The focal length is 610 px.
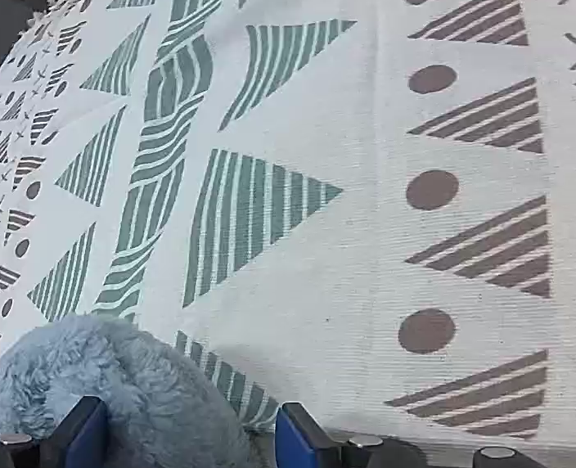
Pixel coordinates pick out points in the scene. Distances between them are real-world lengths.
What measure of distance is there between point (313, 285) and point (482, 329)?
0.063 metres

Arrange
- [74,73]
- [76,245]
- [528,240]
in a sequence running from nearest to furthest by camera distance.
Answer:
[528,240] < [76,245] < [74,73]

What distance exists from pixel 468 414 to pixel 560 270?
47mm

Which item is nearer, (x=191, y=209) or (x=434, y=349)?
(x=434, y=349)

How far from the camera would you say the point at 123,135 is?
14.29 inches

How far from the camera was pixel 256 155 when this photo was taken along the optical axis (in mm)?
253

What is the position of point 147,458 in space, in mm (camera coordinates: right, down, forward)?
(-33, 55, 141)

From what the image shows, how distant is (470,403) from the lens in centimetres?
15.5

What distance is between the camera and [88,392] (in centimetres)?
14.0

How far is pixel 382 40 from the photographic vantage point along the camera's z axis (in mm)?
235

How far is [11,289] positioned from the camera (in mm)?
399

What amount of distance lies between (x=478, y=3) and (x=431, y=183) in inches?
3.02

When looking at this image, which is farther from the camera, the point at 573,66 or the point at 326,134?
the point at 326,134

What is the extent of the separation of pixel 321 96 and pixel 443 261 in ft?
0.310

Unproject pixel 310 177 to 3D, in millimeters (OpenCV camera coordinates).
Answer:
(9, -21, 229)

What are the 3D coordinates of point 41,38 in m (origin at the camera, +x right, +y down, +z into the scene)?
(-0.238, -0.198, 0.550)

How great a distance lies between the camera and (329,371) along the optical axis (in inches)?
7.41

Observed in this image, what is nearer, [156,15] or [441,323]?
[441,323]

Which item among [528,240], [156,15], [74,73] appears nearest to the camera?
[528,240]

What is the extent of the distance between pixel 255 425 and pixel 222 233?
0.083 meters

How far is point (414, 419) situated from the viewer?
0.161m

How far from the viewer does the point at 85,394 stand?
5.49 inches

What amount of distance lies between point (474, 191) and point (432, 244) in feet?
0.070
